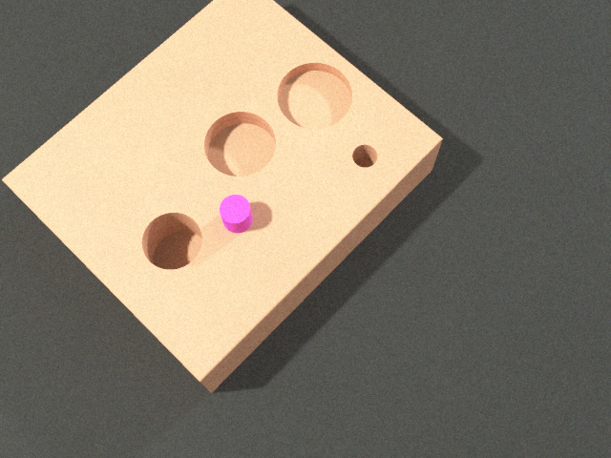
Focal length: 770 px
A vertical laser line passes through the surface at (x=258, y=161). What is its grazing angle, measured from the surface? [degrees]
90°
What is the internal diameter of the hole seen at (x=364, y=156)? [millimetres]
11 mm
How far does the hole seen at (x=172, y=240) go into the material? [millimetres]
25 mm
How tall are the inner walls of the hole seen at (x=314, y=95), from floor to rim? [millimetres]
7 mm
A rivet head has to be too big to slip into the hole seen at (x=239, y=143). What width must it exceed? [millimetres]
33 mm
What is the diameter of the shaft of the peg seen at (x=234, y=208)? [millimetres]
13 mm
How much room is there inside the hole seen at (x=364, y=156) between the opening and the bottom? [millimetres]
16 mm
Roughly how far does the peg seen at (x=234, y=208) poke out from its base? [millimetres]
13 mm
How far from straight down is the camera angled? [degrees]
20°
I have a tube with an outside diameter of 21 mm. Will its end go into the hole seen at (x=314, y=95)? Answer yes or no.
yes
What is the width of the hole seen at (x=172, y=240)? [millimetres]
27 mm
